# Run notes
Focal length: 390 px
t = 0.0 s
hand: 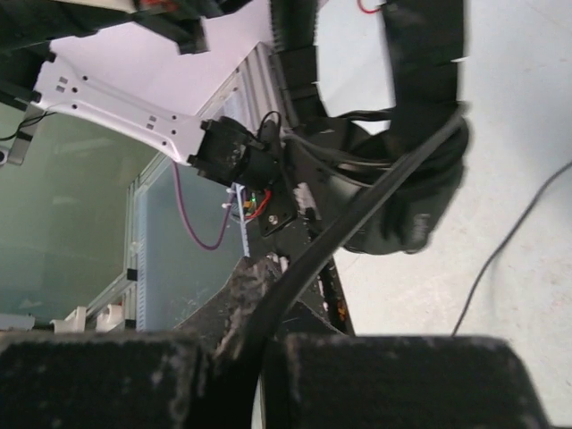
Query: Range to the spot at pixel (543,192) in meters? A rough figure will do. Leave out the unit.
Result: 0.34
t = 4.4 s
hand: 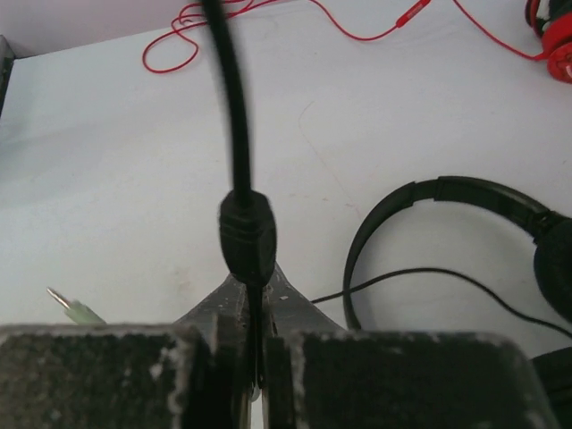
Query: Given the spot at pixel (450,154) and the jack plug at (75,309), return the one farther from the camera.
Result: spot at pixel (450,154)
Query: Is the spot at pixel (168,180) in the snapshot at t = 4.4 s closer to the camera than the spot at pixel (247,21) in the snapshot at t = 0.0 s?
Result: Yes
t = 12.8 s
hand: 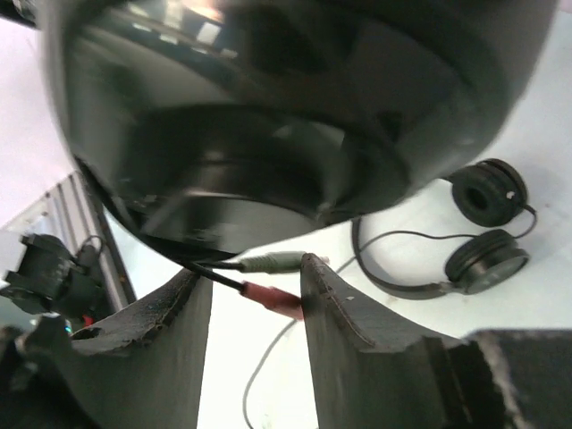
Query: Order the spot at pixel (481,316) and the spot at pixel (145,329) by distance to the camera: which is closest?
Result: spot at pixel (145,329)
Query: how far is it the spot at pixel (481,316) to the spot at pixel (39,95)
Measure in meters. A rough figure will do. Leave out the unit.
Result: 0.72
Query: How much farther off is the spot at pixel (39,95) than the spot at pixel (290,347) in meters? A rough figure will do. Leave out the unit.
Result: 0.19
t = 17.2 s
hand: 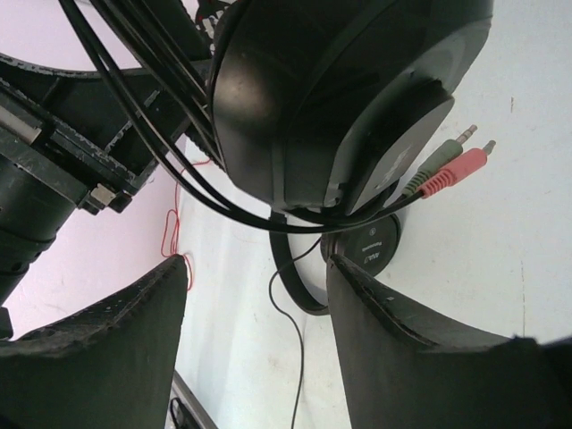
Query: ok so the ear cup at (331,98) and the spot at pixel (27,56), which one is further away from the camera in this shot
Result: spot at pixel (27,56)
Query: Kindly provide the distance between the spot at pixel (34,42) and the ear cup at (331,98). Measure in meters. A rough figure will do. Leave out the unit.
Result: 0.81
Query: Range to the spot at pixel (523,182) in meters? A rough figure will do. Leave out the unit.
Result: 0.27
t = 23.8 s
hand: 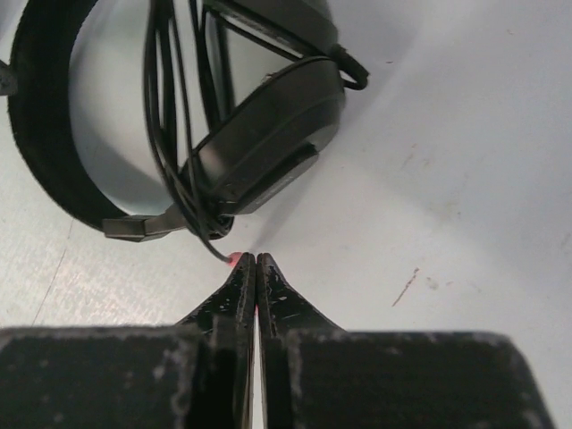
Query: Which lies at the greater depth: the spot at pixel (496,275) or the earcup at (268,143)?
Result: spot at pixel (496,275)
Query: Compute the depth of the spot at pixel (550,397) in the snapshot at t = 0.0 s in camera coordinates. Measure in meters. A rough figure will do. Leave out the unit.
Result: 0.30
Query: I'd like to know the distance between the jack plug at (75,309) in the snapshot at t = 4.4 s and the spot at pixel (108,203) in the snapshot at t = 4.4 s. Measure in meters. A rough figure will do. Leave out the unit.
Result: 0.10
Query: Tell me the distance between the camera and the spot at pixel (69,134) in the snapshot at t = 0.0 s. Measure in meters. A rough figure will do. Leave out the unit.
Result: 1.14
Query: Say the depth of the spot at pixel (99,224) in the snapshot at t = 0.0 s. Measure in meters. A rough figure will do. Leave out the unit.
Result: 1.51
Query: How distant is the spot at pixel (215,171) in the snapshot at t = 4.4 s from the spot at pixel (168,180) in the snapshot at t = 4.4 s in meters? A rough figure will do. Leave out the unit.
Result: 0.04
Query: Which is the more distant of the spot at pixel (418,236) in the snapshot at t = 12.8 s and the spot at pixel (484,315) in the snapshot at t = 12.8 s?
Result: spot at pixel (418,236) in the snapshot at t = 12.8 s
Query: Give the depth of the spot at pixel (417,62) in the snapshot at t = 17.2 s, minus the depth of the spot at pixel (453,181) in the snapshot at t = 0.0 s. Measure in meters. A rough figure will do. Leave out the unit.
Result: -0.10
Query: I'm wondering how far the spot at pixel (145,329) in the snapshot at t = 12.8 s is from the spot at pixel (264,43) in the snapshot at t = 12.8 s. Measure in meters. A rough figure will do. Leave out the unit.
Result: 0.06
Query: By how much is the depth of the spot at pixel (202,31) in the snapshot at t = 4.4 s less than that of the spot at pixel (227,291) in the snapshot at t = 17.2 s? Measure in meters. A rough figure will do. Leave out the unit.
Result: 0.10
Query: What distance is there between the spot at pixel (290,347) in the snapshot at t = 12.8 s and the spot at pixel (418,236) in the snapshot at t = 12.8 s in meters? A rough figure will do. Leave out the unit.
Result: 0.19
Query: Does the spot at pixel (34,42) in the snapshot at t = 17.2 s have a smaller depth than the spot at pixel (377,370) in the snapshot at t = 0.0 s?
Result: No
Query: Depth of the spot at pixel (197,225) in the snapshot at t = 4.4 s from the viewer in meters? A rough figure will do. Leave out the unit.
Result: 0.30
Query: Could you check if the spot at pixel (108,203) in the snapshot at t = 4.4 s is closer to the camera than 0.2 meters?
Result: No
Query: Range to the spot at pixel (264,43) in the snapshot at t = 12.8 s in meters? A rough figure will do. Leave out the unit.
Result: 0.05
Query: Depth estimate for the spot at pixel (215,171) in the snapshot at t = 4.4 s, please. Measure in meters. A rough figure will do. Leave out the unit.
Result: 0.34
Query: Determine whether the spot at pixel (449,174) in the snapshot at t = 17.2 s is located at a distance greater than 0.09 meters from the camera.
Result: Yes
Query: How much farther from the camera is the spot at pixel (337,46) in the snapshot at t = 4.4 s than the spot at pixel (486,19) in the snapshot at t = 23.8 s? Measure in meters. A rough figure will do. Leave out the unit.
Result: 0.25
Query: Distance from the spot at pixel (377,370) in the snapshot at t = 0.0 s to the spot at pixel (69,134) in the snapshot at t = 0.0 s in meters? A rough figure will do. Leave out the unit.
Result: 1.33
